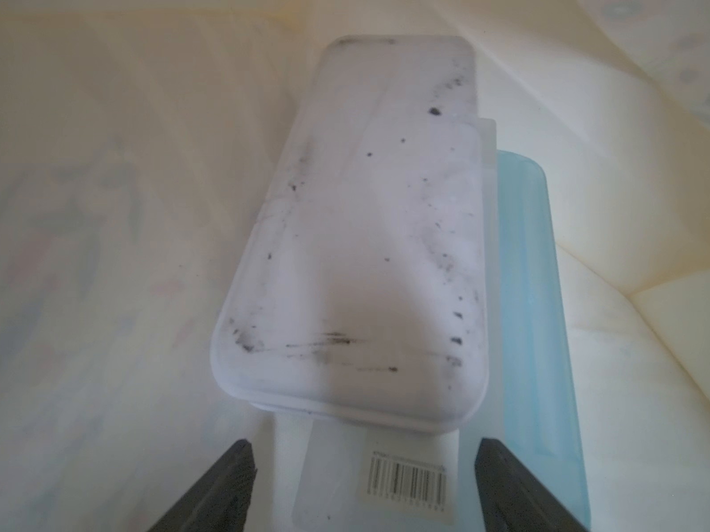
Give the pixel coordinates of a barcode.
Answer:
(407, 479)

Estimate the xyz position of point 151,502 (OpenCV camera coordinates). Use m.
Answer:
(-0.070, 0.077, 0.103)

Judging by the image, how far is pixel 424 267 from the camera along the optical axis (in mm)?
95

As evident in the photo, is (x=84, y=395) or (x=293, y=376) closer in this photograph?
(x=293, y=376)

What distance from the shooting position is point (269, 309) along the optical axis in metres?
0.090

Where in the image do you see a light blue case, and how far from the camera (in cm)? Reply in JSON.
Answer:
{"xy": [532, 299], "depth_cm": 13.4}

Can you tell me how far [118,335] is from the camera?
11.9cm

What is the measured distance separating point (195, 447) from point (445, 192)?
130 millimetres

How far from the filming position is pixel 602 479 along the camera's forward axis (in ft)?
0.585

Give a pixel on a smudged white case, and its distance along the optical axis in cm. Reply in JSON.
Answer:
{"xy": [356, 230], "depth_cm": 10.3}

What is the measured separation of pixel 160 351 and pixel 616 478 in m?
0.274

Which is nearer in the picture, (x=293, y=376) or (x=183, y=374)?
(x=293, y=376)

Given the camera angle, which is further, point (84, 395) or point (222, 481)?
point (84, 395)

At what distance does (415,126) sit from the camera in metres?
0.126

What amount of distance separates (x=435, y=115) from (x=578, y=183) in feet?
0.440

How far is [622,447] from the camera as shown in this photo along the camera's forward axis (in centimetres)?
19.4

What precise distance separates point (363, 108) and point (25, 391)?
15.7 cm

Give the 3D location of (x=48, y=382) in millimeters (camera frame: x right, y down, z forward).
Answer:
(-107, 38, 106)

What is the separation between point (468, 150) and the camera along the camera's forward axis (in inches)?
4.73

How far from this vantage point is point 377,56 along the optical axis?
149mm
